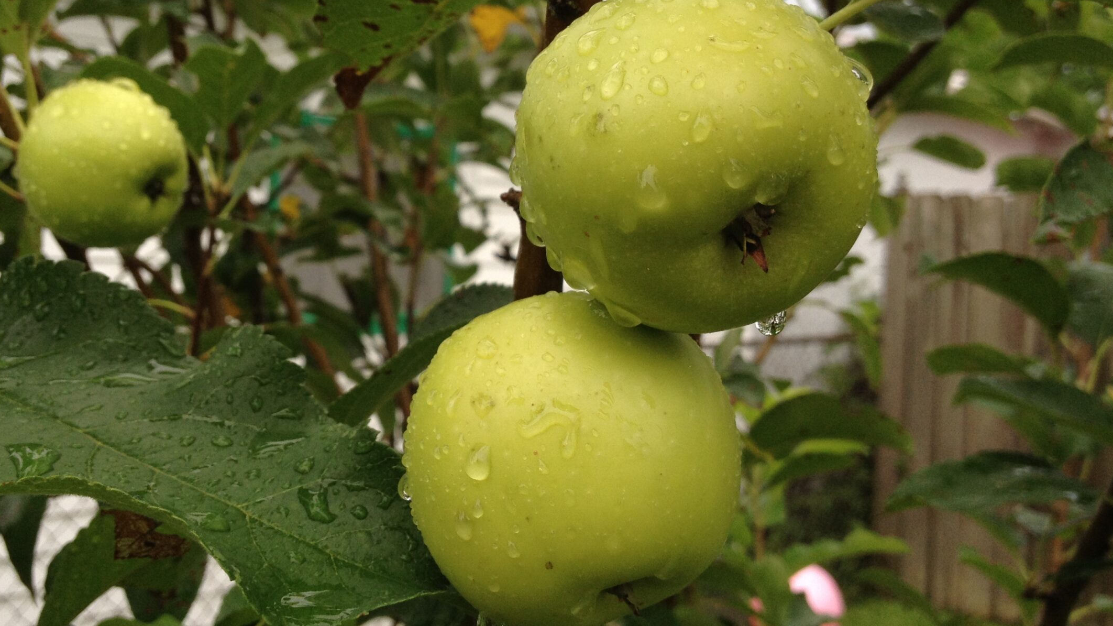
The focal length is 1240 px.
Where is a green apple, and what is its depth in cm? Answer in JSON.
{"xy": [696, 152], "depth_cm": 20.4}
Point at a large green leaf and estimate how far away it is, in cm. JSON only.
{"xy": [137, 438], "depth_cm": 23.3}
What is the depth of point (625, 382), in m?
0.22
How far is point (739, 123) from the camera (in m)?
0.20
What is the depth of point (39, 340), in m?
0.27
